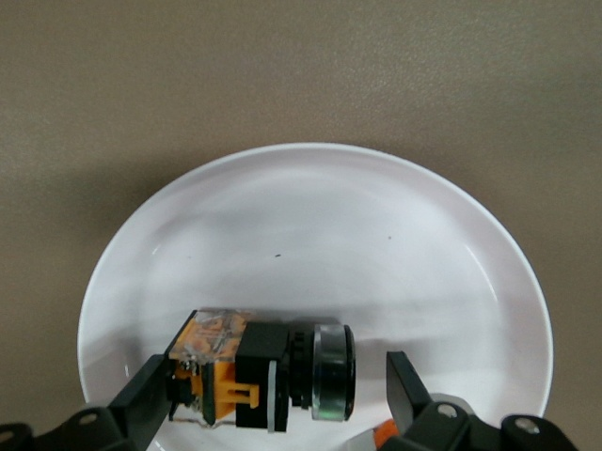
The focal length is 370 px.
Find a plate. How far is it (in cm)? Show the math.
Position in the image: (348, 234)
Endpoints: (85, 298), (542, 294)
Size in the image = √((542 − 85)² + (298 − 294)²) = 457 px
Real size ≈ 16.9 cm
Distance = focal length × real size / size in the image = 370 × 16.9 / 457 = 13.7 cm
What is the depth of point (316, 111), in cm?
13.7
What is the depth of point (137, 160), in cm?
14.4
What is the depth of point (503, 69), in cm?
13.2
